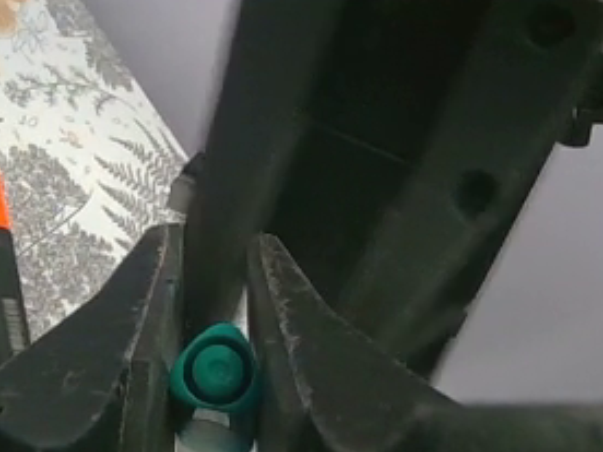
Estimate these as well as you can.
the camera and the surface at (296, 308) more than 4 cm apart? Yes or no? Yes.
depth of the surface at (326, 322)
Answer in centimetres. Roughly 10.3 cm.
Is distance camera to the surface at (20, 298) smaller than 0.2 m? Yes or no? No.
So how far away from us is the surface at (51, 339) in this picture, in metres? Roughly 0.094 m.
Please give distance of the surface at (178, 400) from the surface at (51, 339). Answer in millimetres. Roughly 28 mm.
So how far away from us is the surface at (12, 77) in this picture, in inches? Roughly 18.6 in.
